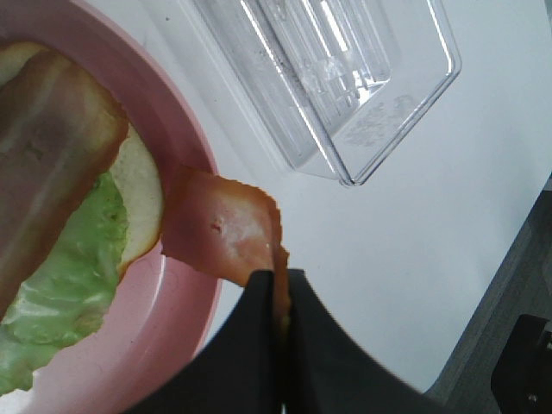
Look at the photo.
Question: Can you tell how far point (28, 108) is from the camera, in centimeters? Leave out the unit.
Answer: 15.0

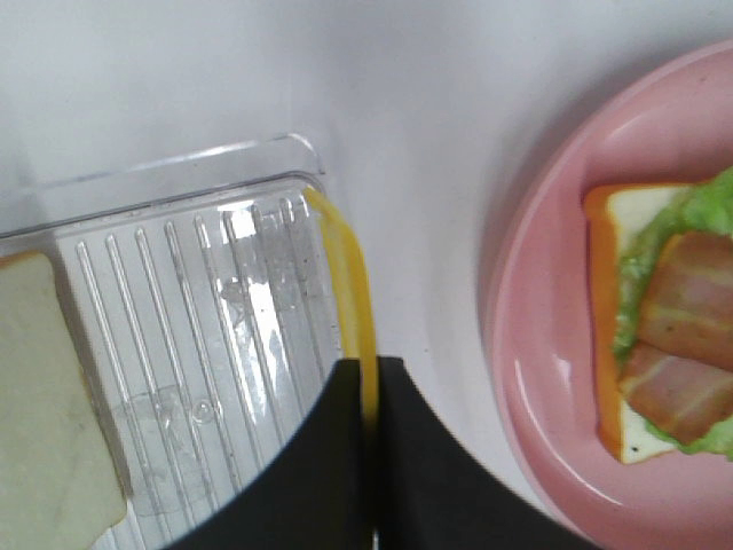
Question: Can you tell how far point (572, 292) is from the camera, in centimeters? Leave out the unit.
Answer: 23.3

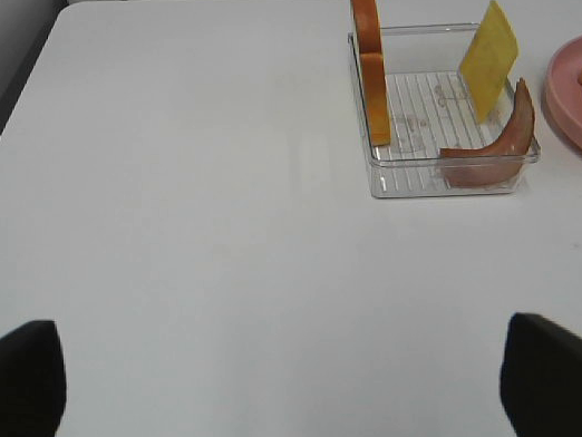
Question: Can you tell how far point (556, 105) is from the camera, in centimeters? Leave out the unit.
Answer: 51.6

